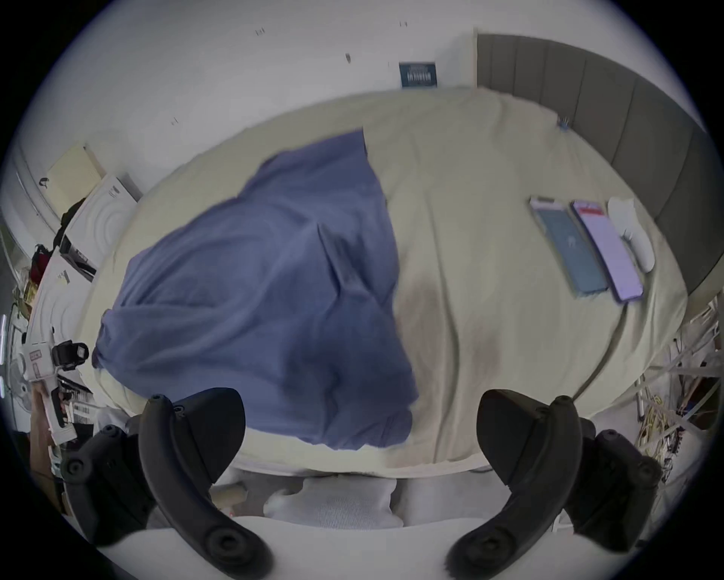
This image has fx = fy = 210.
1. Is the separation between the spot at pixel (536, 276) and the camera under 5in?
No.
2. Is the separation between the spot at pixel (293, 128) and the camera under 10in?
No.
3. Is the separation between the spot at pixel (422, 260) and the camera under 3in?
No.
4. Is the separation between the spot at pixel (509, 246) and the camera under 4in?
No.
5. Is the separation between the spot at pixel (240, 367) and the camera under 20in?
Yes.
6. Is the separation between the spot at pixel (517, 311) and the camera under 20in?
Yes.
